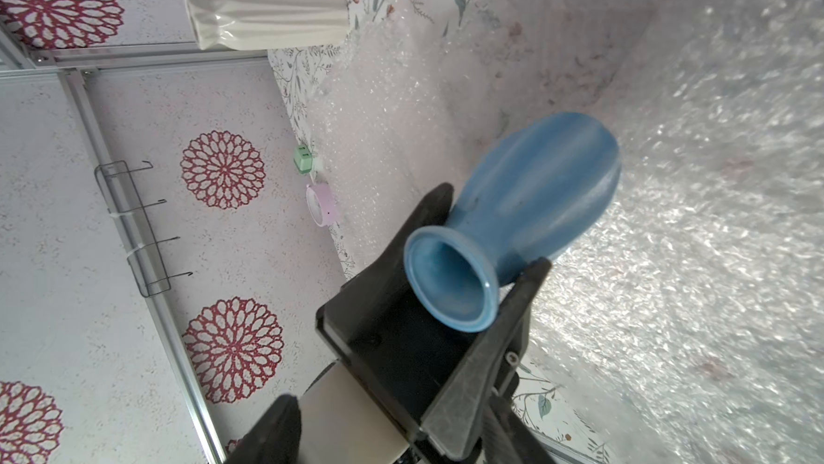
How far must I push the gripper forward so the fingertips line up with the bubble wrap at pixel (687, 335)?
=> Estimated 0.101 metres.
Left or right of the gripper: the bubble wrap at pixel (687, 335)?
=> right
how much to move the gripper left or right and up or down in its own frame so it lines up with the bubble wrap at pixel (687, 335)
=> You'd move 0.200 metres to the right and 0.062 metres down.
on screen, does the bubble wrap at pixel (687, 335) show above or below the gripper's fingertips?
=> In the picture, the bubble wrap at pixel (687, 335) is above the gripper's fingertips.
